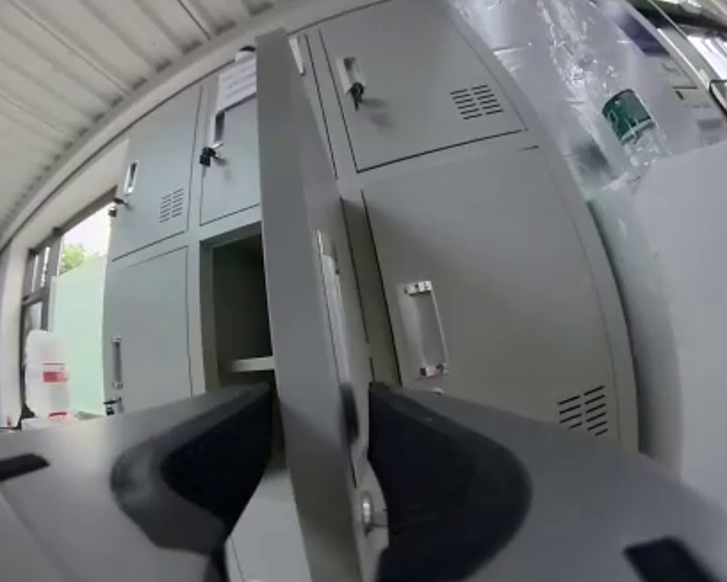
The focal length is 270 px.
1. distance camera the open locker door at (294, 239)
Use centimetres.
10.2
2. For the log: distance between the spot at (116, 86) and the open locker door at (294, 239) (centimetres)?
221.7
3. How much more distant from the viewpoint is the spot at (106, 267) than the spot at (380, 130) (centimetres)?
9.4
4. What distance separates the spot at (521, 278) from the spot at (106, 267) (centimetres)?
79.3
5. From the camera, how far is the spot at (116, 86) (centimetres)?
99.5
